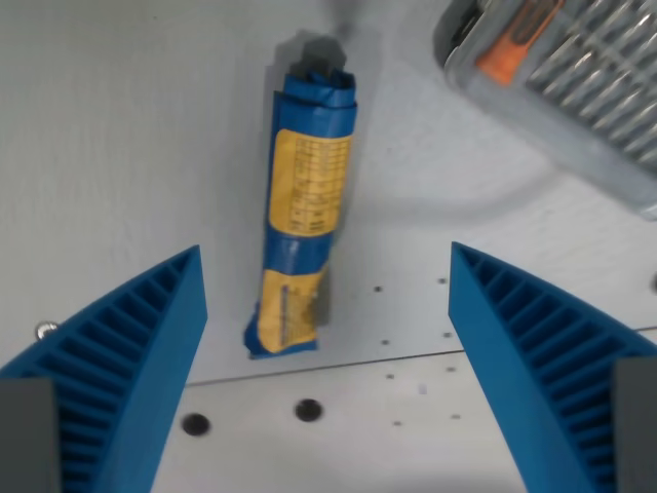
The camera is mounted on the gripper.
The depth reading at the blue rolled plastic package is 26.7 centimetres.
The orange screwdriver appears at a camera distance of 27.3 centimetres.
